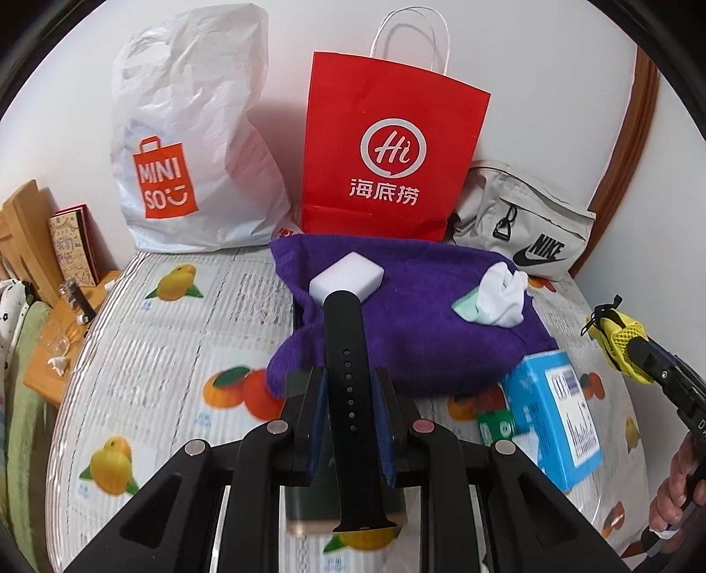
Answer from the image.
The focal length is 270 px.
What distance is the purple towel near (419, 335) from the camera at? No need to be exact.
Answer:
309 mm or so.
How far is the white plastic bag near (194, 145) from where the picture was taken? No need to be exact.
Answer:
That's 207 mm.
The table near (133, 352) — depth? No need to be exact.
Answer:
Its depth is about 231 mm.
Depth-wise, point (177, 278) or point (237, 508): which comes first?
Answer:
Point (237, 508), I think.
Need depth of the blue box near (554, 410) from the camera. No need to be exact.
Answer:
Roughly 201 mm from the viewpoint.
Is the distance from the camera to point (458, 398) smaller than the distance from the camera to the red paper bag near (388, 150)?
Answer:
yes
